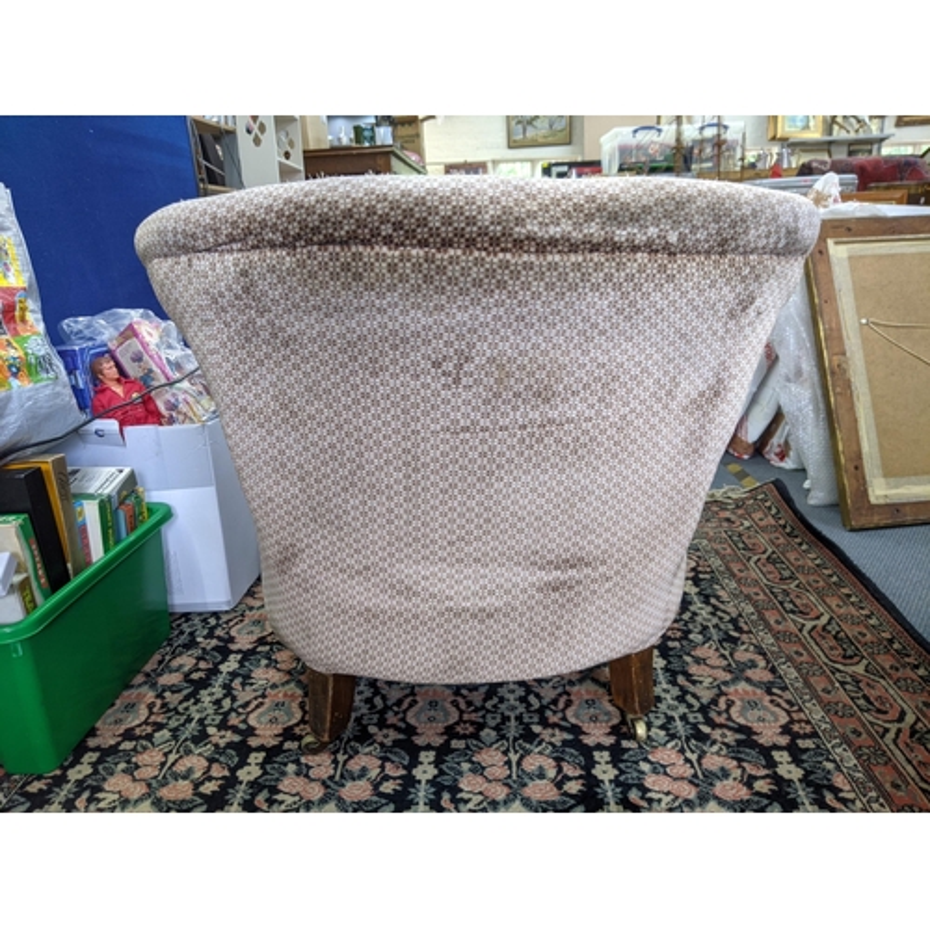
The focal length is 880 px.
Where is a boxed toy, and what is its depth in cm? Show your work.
Pixel: (80, 371)
Endpoints: (80, 346), (84, 411)
Size in the image = sqrt((84 - 80)^2 + (411 - 346)^2) = 65 px
Actual size ≈ 10.4 cm
Distance = focal length * actual size / size in the image = 880 * 10.4 / 65 = 140.8 cm
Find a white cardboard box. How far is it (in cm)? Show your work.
Pixel: (194, 504)
Endpoints: (114, 421), (244, 592)
Size in the image = sqrt((244 - 114)^2 + (592 - 421)^2) = 215 px
Actual size ≈ 35.4 cm
Distance = focal length * actual size / size in the image = 880 * 35.4 / 215 = 144.9 cm
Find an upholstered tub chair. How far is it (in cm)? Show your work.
Pixel: (477, 410)
Endpoints: (231, 449), (761, 348)
Size in the image = sqrt((761 - 231)^2 + (449 - 348)^2) = 540 px
Actual size ≈ 54.9 cm
Distance = focal length * actual size / size in the image = 880 * 54.9 / 540 = 89.5 cm
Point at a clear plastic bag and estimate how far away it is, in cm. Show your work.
Pixel: (147, 359)
Endpoints: (71, 317), (216, 413)
Size in the image = sqrt((216 - 71)^2 + (413 - 317)^2) = 174 px
Actual size ≈ 29.6 cm
Distance = focal length * actual size / size in the image = 880 * 29.6 / 174 = 149.7 cm
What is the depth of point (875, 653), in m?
1.311
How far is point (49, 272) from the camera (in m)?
1.479
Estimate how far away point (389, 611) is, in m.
0.988
